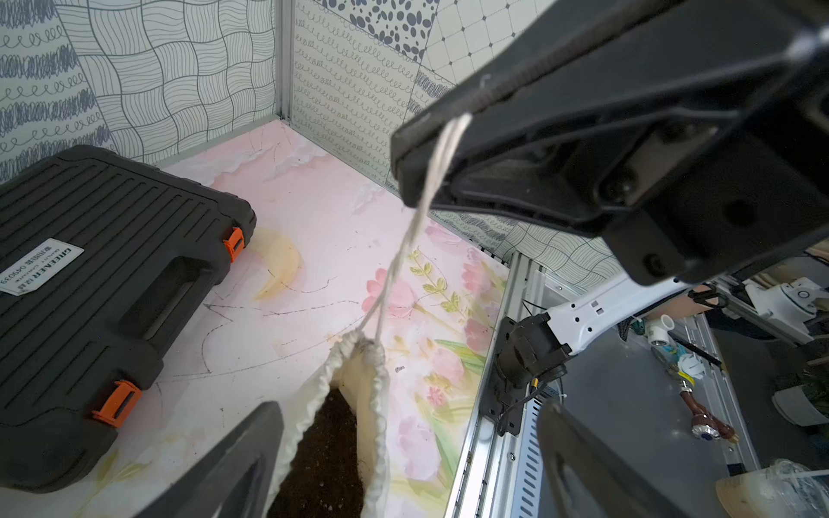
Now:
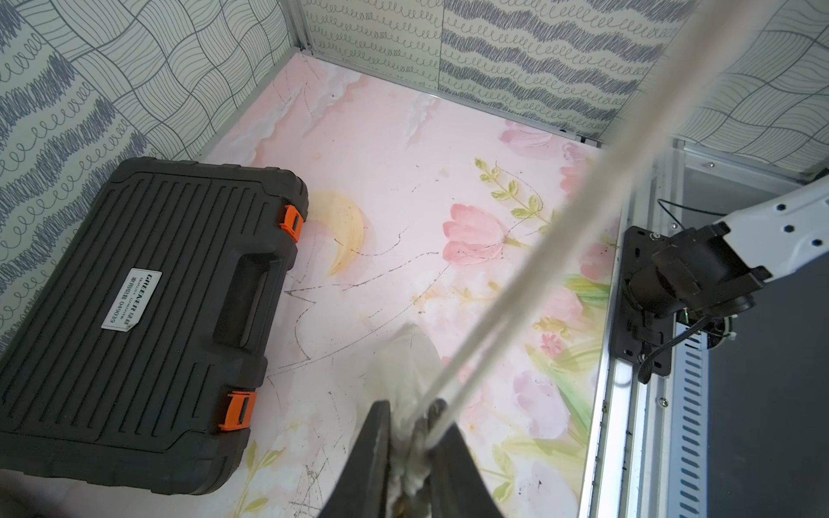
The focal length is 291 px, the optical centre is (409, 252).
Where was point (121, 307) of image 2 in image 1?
[20, 271]
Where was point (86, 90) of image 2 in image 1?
[78, 79]
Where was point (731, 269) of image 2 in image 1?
[552, 345]
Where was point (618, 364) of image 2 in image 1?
[484, 421]
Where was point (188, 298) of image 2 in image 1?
[105, 280]
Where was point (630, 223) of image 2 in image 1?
[505, 314]
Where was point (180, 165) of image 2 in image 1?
[140, 166]
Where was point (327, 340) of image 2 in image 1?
[234, 357]
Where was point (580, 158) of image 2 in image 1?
[478, 260]
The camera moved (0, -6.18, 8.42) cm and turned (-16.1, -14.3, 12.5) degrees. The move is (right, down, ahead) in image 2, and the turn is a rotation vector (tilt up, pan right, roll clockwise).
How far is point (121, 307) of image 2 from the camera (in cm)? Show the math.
In image 1: (20, 271)
Lens distortion: small
Without the rotation = (20, 271) rotated by (16.1, 14.3, -12.5) degrees = (179, 252)
Disparity in x = 179 - 121 = 58 px
Pixels from centre = 179 - 409 = -230 px
Depth = (focal length × move right - pixels from centre × move ahead) / disparity = (291 × 0 - (-230) × 8.42) / 58 = (0 - (-1936.6)) / 58 = 1936.6 / 58 = 33.4 cm
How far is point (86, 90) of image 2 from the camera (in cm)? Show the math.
In image 1: (78, 79)
Lens distortion: small, but non-square pixels can throw off triangulation
Depth ≈ 37.9 cm
